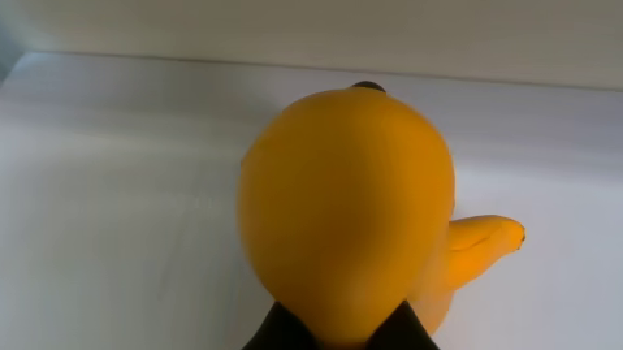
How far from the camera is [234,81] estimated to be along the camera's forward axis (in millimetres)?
253

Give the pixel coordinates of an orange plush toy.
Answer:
(350, 212)

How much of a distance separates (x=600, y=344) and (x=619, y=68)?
139mm

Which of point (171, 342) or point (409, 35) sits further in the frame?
point (409, 35)

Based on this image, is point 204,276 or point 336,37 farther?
point 336,37

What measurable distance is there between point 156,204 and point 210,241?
0.121 ft

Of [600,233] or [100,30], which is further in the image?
[100,30]

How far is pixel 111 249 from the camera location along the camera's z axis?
20.8 centimetres

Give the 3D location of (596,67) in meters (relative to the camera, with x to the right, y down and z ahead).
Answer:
(0.149, -0.057, 0.216)

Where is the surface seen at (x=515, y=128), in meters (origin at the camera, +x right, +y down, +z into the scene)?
(0.107, -0.025, 0.218)

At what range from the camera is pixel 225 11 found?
0.226m

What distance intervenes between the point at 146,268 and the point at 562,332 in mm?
183

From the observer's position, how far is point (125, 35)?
0.256 m

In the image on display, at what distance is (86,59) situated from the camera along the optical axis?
0.903 ft

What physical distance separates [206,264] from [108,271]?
0.157 feet

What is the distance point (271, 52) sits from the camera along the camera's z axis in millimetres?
247

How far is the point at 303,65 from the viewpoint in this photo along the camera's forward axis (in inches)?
9.88

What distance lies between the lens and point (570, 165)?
20.4 centimetres
